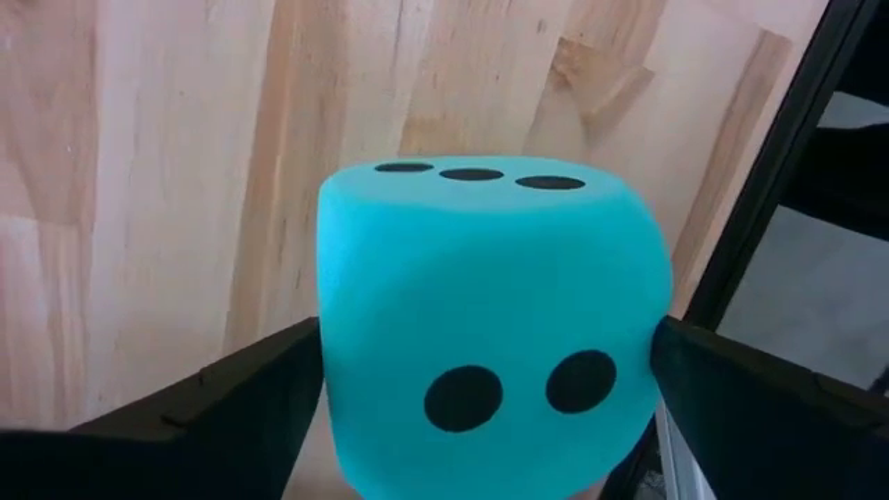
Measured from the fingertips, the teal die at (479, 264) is 34 mm away.
